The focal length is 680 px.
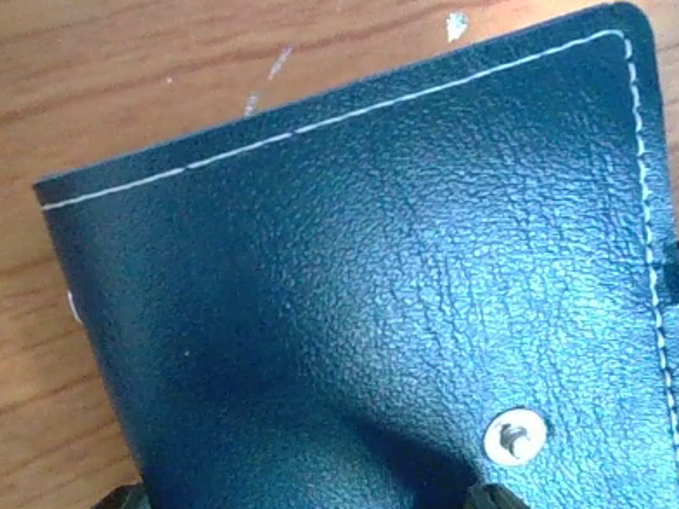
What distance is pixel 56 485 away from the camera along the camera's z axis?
0.094 meters

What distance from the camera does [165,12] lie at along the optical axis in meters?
0.094

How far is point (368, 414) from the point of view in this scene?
0.274 feet

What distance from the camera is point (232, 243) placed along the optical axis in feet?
0.247

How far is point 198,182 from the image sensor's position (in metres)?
0.073

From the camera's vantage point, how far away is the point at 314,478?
0.084 metres

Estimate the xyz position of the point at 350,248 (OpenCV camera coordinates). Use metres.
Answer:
(0.001, -0.001, 0.078)

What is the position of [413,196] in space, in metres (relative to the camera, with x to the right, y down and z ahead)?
(0.008, -0.007, 0.079)

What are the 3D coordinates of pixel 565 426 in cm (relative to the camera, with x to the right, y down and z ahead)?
(3.0, 2.3, 9.1)

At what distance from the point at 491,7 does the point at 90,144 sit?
6.9cm

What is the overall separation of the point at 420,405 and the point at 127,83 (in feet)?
0.193

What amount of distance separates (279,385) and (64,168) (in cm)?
4.2

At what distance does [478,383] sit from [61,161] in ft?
0.206

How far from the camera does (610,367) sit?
0.091 m

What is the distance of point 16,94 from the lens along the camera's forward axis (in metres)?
0.088

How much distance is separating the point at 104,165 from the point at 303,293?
2.6 centimetres

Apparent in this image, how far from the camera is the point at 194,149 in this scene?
7.3 centimetres

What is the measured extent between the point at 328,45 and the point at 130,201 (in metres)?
0.046
